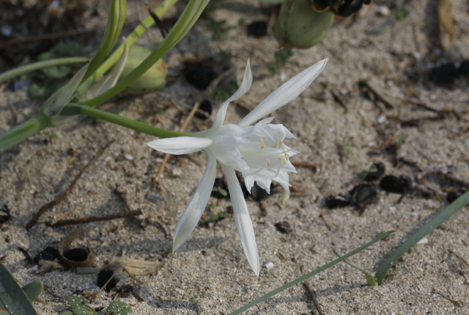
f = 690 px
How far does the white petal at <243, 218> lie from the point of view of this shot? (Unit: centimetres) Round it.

26 centimetres

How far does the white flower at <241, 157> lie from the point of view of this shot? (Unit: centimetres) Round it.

25 centimetres

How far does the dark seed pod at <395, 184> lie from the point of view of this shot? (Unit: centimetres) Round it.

33 centimetres

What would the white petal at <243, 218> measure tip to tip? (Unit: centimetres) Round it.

4 centimetres

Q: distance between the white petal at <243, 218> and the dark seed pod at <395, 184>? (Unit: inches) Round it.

4 inches

